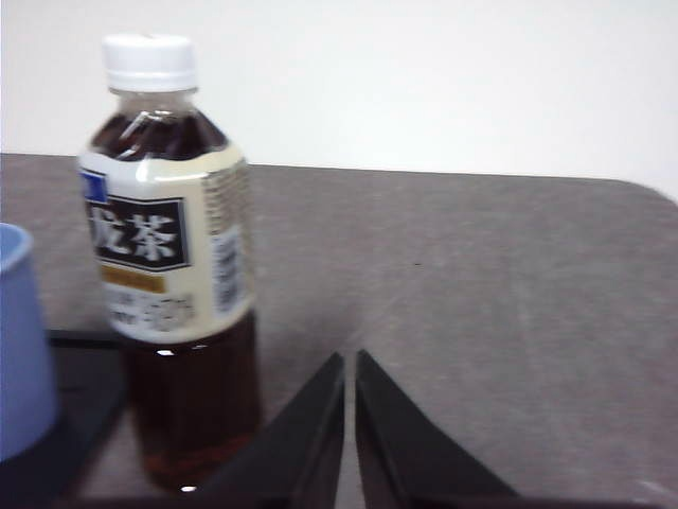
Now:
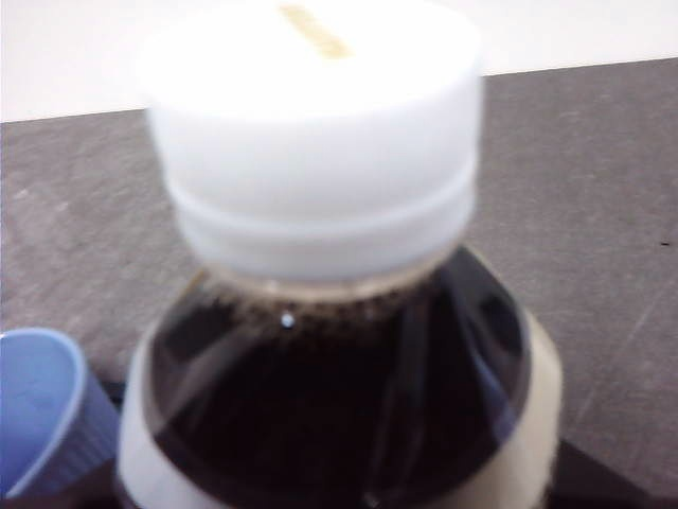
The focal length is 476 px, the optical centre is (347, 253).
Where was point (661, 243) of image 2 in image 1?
[414, 263]
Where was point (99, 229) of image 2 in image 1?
out of view
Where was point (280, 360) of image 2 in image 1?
moved
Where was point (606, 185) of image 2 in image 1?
[389, 233]
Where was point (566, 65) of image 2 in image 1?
[378, 167]
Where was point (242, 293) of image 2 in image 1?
hidden
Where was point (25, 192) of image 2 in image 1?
out of view
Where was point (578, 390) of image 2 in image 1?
[351, 330]
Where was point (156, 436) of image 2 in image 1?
on the gripper
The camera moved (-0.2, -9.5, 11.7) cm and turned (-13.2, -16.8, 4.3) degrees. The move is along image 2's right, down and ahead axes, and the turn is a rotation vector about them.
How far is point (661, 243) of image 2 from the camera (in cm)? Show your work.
In image 1: (414, 263)
Lens distortion: small
Corrected for the turn = (414, 263) rotated by (13.2, 16.8, -4.3) degrees = (568, 135)
Shift in y = 135 − 243 = -108 px
Pixels from centre = 135 − 253 = -118 px
Depth = (focal length × move down − pixels from centre × move ahead) / shift = (476 × (-9.5) − (-118) × 11.7) / (-108) = (-4522 − (-1380.6)) / (-108) = -3141.4 / (-108) = 29.1 cm
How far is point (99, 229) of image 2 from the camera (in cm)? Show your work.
In image 1: out of view, so can't triangulate
Depth ≈ 42.9 cm
